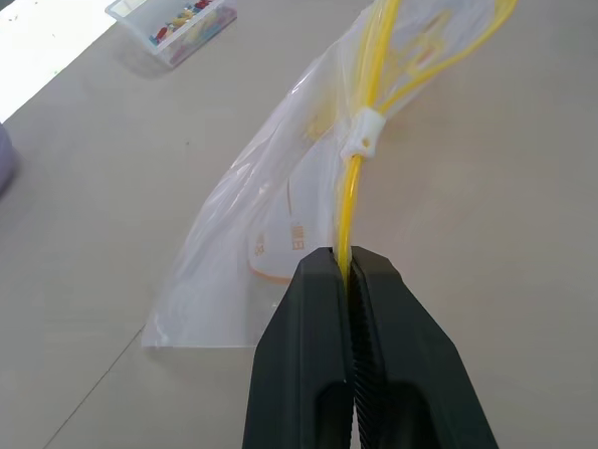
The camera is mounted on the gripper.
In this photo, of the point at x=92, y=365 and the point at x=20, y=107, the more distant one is the point at x=20, y=107.
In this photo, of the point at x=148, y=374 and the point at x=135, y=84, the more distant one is the point at x=135, y=84.
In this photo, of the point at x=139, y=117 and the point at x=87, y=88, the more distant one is the point at x=87, y=88.
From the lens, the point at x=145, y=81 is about 0.372 m away.
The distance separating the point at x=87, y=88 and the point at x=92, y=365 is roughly 0.318 m.
